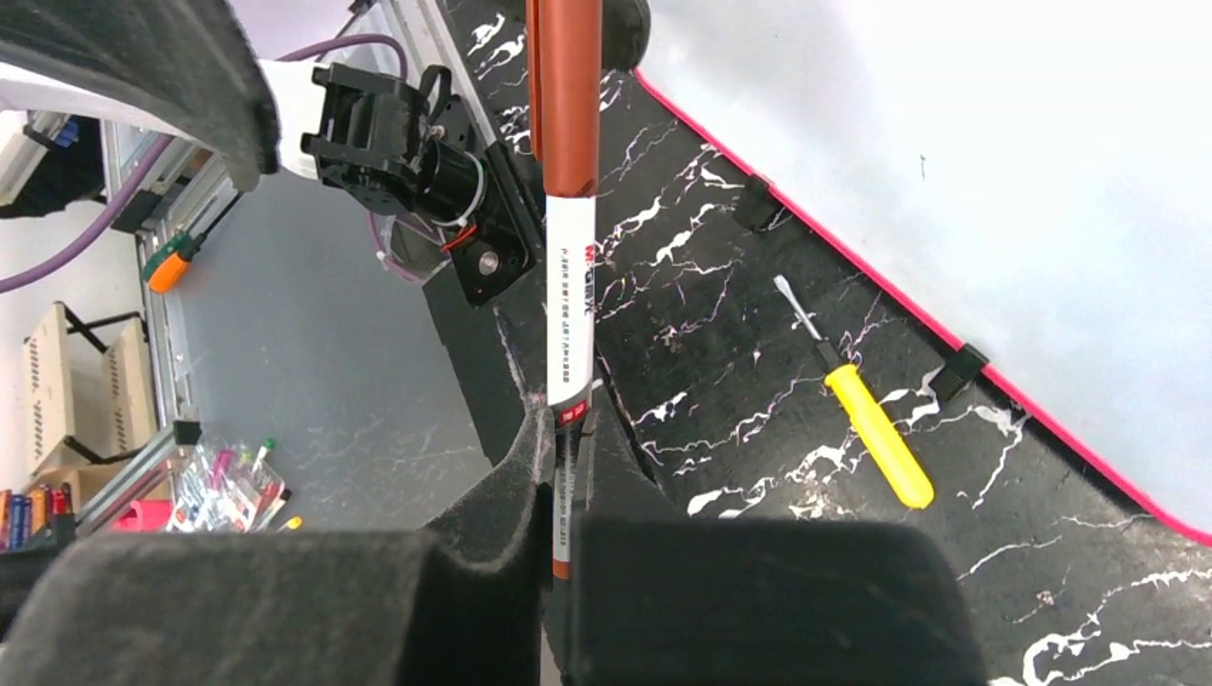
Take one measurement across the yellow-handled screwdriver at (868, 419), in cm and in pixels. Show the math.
True size ≈ 15.1 cm
Edges: (776, 276), (925, 507)
Size in pixels = √((925 − 776)² + (507 − 276)²) = 275 px
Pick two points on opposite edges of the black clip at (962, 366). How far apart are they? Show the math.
True size ≈ 2.8 cm
Edges: (936, 393), (978, 351)
Size in pixels = √((978 − 936)² + (393 − 351)²) = 59 px
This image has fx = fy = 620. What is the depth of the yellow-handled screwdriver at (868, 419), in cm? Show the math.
Distance from the camera = focal length × true size ÷ size in pixels = 620 × 15.1 ÷ 275 = 34.0 cm
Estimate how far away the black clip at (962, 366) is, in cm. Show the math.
Distance from the camera = focal length × true size ÷ size in pixels = 620 × 2.8 ÷ 59 = 29.4 cm
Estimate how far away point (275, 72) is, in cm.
39.3
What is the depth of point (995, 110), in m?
0.23
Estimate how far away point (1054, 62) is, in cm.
20.9
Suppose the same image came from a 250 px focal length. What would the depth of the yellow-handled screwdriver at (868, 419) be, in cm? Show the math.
Distance from the camera = focal length × true size ÷ size in pixels = 250 × 15.1 ÷ 275 = 13.7 cm
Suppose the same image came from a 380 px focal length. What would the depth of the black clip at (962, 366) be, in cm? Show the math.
Distance from the camera = focal length × true size ÷ size in pixels = 380 × 2.8 ÷ 59 = 18.0 cm
